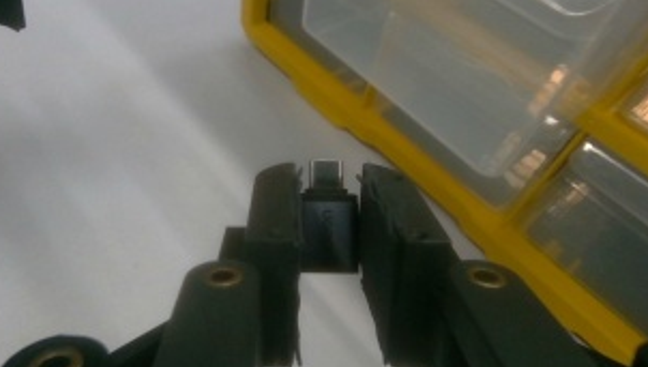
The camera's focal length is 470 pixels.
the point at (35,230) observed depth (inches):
10.1
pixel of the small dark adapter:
(327,219)
